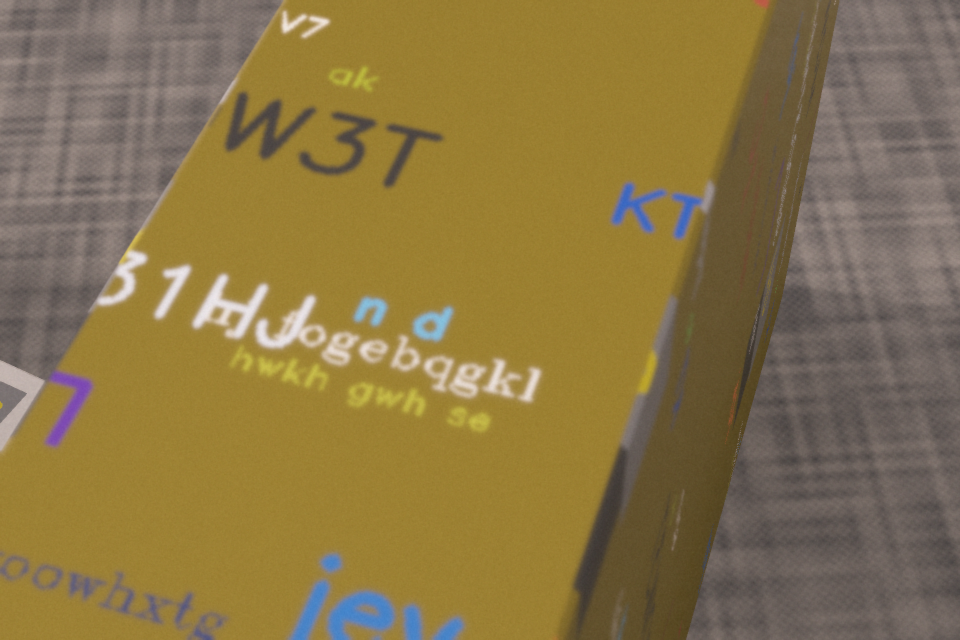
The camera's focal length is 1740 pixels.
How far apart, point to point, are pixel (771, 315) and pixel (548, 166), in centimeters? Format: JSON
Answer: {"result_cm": 22.1}
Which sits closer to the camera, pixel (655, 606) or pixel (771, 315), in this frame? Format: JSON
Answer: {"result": "pixel (655, 606)"}
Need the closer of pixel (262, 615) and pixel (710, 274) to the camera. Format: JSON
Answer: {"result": "pixel (262, 615)"}
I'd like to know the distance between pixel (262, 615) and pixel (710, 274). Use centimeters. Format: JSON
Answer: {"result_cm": 8.3}
